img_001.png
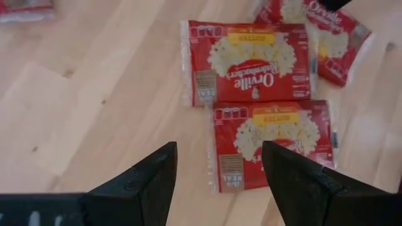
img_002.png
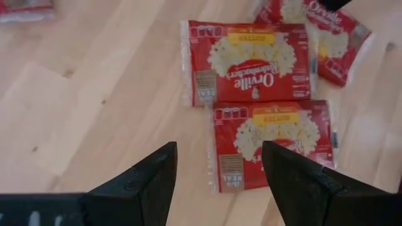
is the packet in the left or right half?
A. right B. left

B

